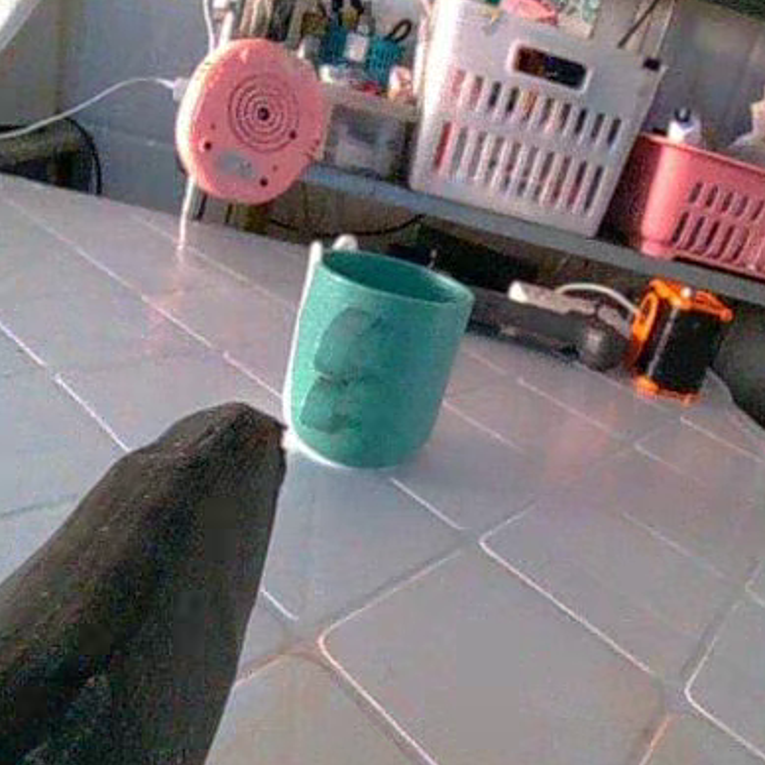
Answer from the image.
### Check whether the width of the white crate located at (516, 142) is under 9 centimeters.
No.

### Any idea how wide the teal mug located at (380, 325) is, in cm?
7.4 centimeters.

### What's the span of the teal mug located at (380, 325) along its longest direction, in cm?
11.3 centimeters.

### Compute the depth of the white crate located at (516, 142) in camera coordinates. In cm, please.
82.8 centimeters.

